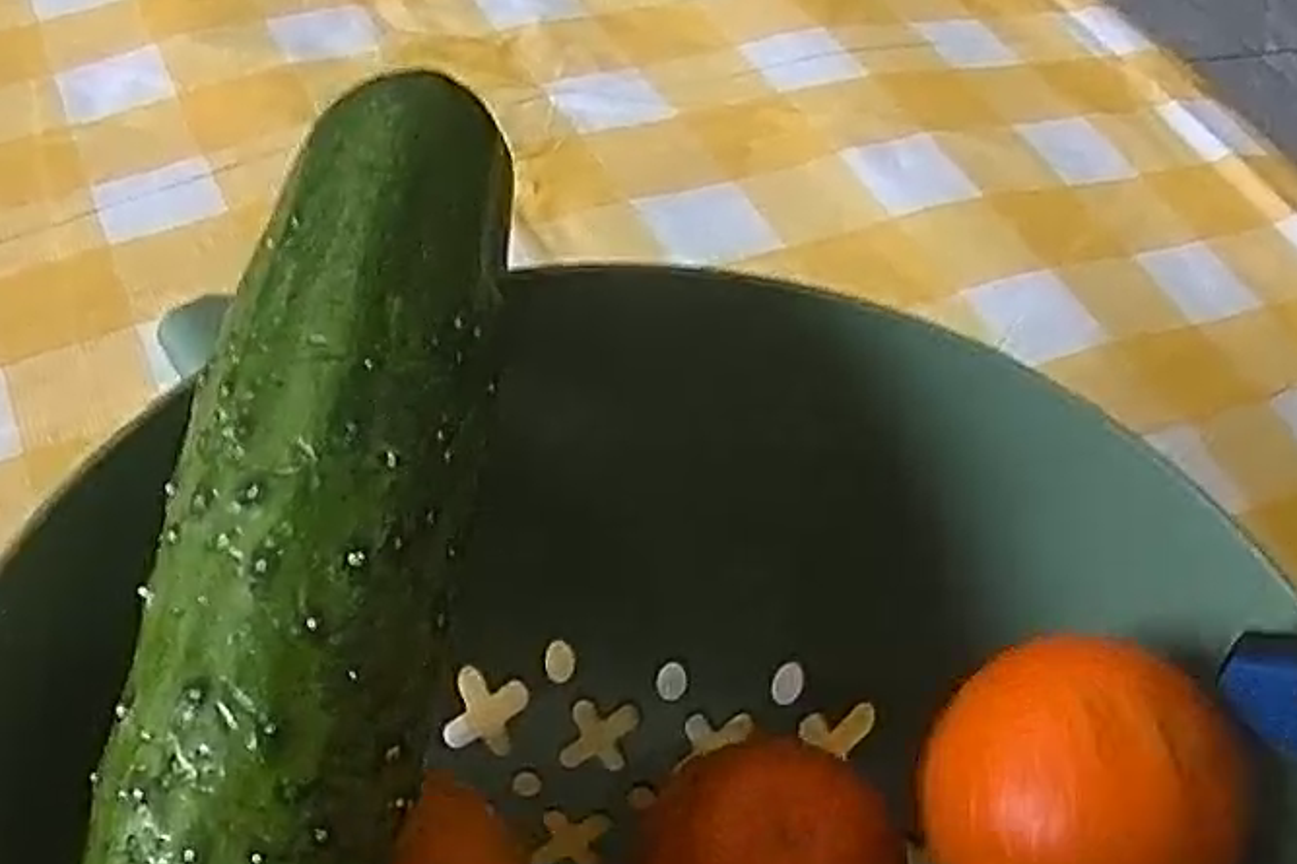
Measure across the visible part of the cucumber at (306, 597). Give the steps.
Actual size ≈ 3.7 cm
Opposite edges: (151, 559), (443, 632)
Size in pixels = sqrt((443 - 151)^2 + (632 - 559)^2) = 301 px
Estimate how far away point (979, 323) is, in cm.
34.1
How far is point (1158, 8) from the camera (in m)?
1.310
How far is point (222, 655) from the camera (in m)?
0.158
